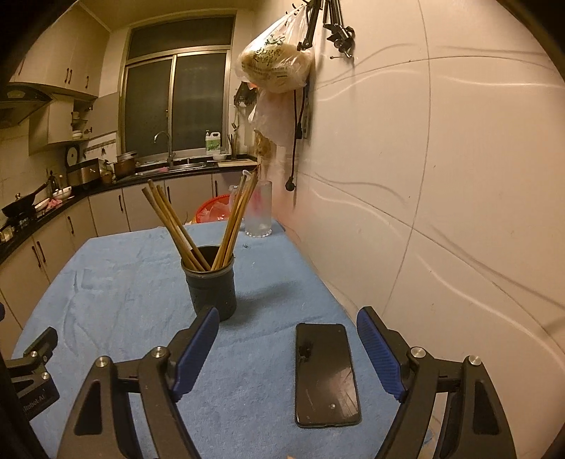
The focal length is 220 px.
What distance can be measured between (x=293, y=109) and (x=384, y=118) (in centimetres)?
46.7

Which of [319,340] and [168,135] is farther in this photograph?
[168,135]

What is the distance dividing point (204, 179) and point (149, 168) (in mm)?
811

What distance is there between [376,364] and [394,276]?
335 millimetres

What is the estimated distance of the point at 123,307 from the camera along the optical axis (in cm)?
31.6

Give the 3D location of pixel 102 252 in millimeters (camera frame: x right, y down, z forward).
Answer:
(-545, 11, 475)

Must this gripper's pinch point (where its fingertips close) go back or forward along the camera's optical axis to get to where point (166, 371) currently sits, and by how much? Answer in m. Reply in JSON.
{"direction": "back", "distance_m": 0.066}

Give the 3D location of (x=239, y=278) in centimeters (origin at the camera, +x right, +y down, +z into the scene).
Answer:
(-9.5, 5.9, 43.8)

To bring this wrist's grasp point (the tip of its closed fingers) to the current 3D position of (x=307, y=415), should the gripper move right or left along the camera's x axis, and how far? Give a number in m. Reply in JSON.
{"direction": "right", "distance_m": 0.023}

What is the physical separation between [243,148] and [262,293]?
1841mm

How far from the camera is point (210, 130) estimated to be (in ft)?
6.06

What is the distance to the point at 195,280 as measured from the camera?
0.28m

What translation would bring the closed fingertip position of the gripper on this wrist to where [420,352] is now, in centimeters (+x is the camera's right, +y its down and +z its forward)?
(5.5, 0.6, -6.0)

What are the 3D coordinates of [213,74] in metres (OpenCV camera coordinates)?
(-0.721, -1.753, 1.561)

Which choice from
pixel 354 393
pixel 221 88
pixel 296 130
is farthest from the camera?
pixel 221 88

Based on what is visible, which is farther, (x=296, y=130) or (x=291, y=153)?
(x=291, y=153)

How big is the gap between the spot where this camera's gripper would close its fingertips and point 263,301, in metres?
0.26

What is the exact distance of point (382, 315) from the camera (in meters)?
0.41

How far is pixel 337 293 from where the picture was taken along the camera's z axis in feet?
1.96

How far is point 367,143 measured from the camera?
39.3cm

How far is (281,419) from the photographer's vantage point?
7.55 inches

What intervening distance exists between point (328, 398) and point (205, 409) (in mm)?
148

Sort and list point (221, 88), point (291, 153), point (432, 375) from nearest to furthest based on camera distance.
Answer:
point (432, 375) < point (291, 153) < point (221, 88)

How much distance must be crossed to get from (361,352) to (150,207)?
168.7cm

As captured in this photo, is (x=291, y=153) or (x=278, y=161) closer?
(x=291, y=153)

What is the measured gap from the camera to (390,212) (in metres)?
0.37

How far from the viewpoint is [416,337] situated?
1.030 ft
